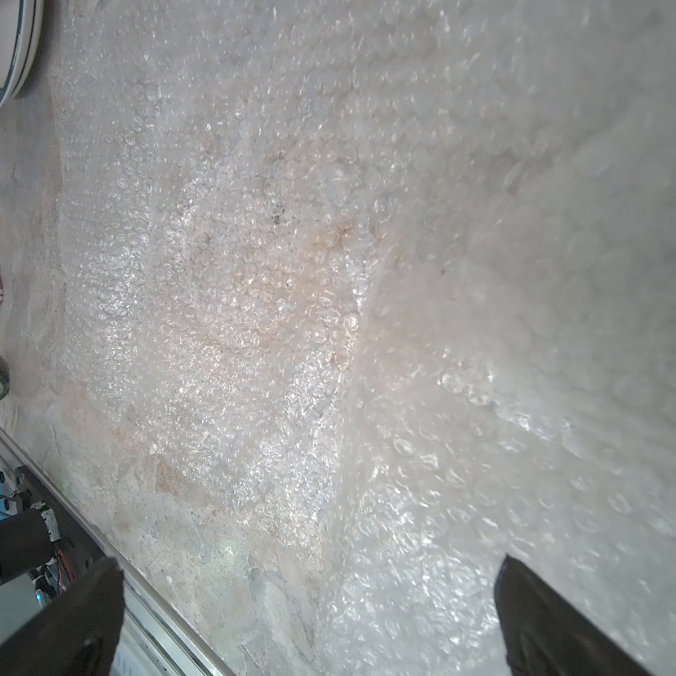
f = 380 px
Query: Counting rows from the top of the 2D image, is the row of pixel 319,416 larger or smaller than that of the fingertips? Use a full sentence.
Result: The row number is smaller for pixel 319,416.
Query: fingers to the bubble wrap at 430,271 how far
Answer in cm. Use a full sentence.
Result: The Euclidean distance from the gripper fingertips to the bubble wrap at 430,271 is 12.8 cm.
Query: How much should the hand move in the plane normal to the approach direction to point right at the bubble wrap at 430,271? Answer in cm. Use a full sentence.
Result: In the gripper's own frame, pointing the fingers straight at the bubble wrap at 430,271 calls for a shift of 5.5 cm to the right and 4.0 cm up.
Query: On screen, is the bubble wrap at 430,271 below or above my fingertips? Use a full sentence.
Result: In the picture, the bubble wrap at 430,271 is above the fingertips.
